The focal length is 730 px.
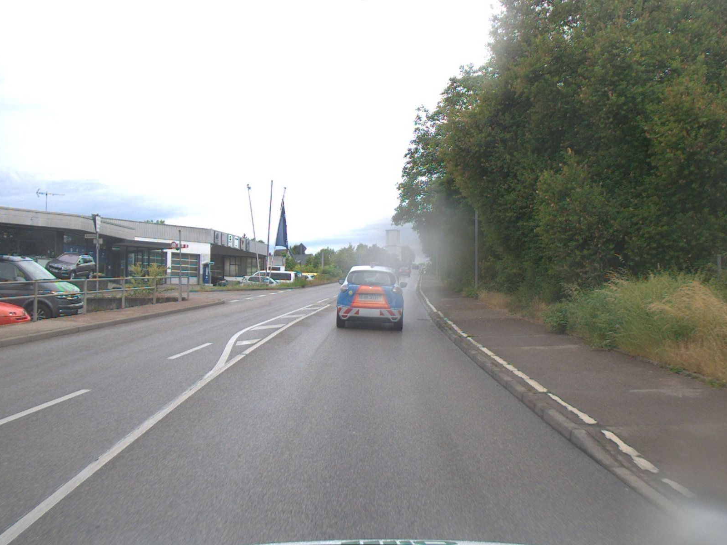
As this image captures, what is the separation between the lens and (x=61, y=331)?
49.3 feet

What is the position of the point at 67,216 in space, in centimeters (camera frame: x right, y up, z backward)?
(-2107, 377, -5217)

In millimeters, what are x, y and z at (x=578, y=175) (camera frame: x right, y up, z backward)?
(5358, 2307, -18311)

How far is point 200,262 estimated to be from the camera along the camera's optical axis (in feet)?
247

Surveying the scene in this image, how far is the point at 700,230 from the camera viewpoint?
1672 cm

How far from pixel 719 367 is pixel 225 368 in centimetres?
678

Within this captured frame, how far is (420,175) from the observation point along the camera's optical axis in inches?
2039

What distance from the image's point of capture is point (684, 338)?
10.9 m

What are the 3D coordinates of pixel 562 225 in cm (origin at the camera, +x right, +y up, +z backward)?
(495, 111, -1824)

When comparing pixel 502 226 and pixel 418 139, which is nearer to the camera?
pixel 502 226

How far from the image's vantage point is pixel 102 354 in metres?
12.1

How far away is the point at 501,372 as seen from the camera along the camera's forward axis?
1058cm

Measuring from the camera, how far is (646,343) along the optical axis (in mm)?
11500

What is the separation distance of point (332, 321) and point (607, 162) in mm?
8281

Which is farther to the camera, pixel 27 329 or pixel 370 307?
pixel 370 307

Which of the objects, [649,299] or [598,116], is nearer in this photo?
[649,299]

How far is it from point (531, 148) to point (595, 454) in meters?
16.2

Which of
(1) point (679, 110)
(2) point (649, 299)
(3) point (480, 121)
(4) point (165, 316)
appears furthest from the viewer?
(3) point (480, 121)

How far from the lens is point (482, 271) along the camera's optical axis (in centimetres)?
3340

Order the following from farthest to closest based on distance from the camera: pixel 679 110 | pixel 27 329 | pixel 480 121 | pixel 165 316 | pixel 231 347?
pixel 480 121, pixel 165 316, pixel 679 110, pixel 27 329, pixel 231 347

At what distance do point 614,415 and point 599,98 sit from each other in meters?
12.6

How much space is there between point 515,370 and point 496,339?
4476 millimetres

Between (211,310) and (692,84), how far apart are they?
15018 mm
